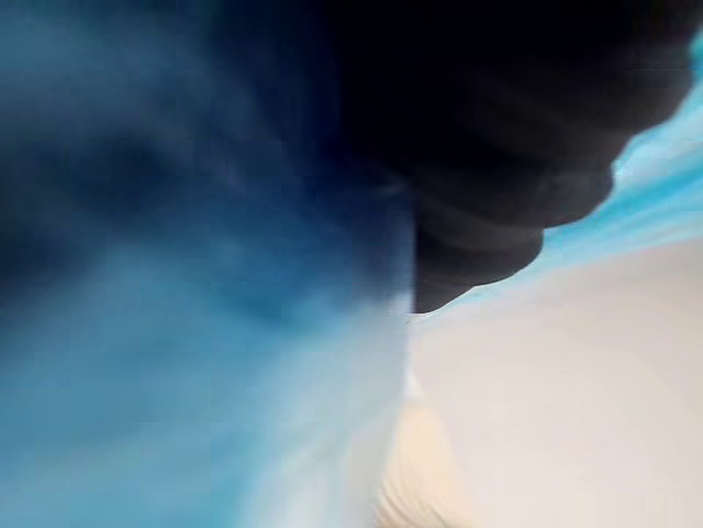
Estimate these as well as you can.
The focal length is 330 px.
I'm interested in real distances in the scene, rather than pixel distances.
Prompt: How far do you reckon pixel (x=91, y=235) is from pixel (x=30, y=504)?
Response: 78 mm

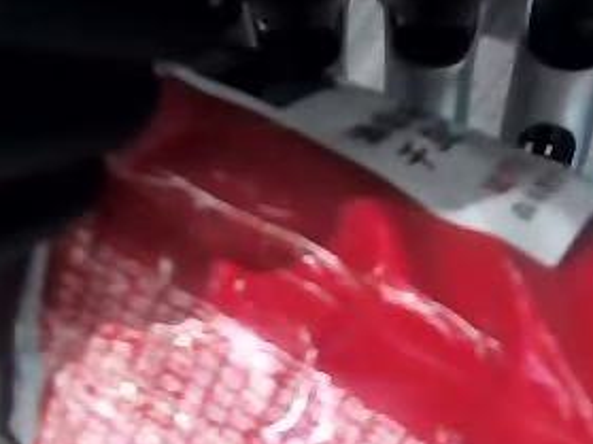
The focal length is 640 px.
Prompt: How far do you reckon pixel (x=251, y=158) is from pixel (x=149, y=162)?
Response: 12 mm

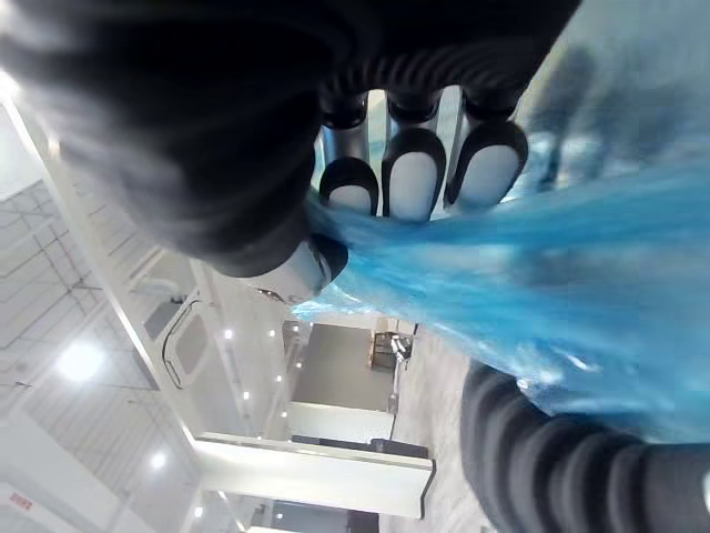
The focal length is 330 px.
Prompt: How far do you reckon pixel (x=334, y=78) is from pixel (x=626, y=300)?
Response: 107 mm

